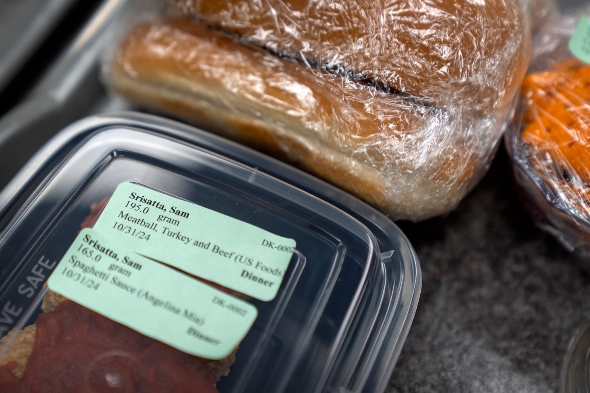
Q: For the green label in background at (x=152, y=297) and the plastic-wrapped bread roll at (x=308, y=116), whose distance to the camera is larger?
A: the plastic-wrapped bread roll
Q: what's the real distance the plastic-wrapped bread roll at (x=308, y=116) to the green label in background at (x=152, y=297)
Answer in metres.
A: roughly 0.085 metres
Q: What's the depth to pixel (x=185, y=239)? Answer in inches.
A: roughly 7.0 inches
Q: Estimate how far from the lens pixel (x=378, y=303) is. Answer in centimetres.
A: roughly 18.1 centimetres
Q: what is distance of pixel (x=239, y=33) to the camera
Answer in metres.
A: roughly 0.214 metres
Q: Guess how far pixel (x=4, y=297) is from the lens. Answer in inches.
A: roughly 6.9 inches
